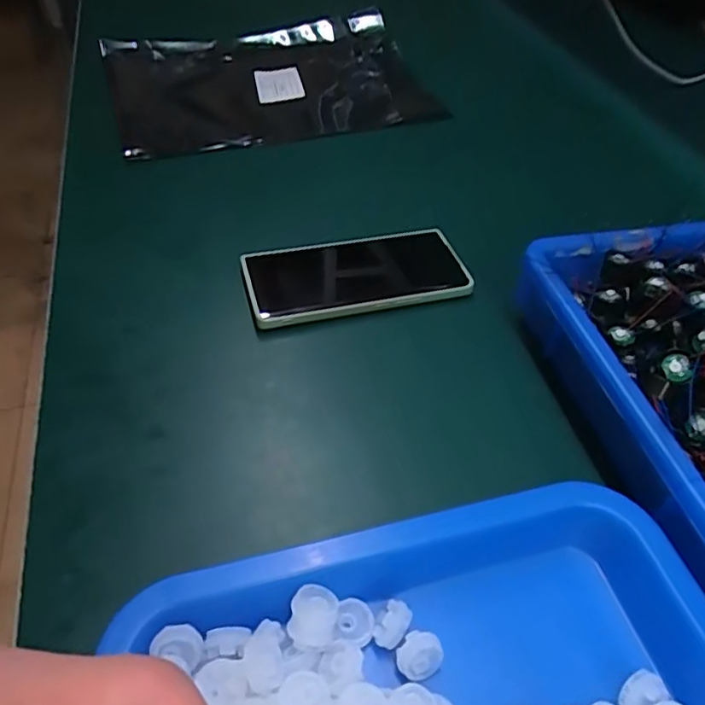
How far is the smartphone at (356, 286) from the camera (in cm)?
43.2
